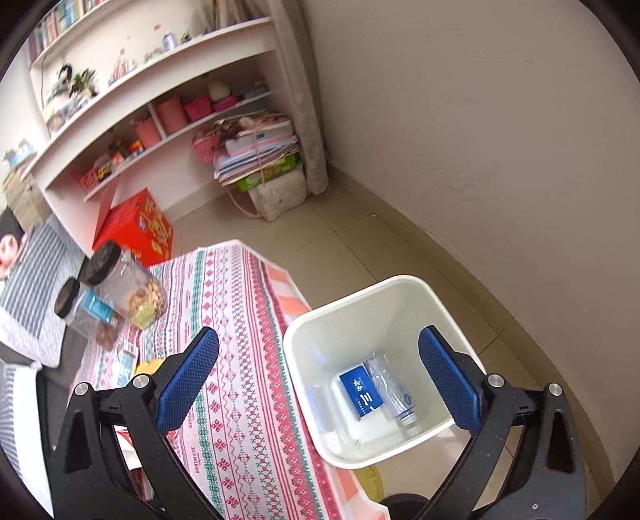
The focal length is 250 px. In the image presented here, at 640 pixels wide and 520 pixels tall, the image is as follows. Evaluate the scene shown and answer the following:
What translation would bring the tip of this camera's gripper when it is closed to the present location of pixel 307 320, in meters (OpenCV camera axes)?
(-0.020, 0.050, 0.222)

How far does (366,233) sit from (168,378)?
2.616ft

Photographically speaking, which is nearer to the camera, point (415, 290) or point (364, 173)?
point (415, 290)

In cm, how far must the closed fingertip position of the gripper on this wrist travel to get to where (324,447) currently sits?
20.3

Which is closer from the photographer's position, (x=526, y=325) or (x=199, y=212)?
(x=526, y=325)

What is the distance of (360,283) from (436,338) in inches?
24.14

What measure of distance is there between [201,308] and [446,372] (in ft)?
1.328

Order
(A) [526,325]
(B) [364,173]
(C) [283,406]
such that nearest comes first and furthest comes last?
(C) [283,406] → (A) [526,325] → (B) [364,173]

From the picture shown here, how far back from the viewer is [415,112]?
0.459 m

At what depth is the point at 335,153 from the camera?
938 millimetres

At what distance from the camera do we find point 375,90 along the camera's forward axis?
52.8cm

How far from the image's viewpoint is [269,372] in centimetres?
30.5

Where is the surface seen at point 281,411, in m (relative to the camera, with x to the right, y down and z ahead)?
(-0.049, 0.189, 0.264)

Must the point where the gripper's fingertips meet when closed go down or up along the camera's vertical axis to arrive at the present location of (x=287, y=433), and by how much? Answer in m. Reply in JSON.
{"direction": "down", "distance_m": 0.172}

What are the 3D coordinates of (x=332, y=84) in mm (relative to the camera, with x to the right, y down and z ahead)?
(41, -597, 677)

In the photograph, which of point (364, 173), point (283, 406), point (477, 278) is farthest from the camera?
point (364, 173)

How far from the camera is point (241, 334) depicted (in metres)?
0.352

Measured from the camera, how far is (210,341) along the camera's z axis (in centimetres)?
9.7

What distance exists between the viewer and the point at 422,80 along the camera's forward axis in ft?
1.251

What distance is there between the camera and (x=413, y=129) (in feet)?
1.626

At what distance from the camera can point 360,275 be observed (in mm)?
714

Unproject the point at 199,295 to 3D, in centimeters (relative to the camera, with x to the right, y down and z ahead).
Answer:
(-22.1, 6.3, 41.0)

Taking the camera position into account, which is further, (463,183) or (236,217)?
(236,217)

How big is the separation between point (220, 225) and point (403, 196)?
78.8 centimetres

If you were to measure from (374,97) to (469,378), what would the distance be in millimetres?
689

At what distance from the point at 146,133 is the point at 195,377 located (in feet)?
3.651

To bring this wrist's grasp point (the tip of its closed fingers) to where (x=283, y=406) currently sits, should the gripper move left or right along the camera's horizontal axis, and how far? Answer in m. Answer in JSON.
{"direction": "left", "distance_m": 0.047}
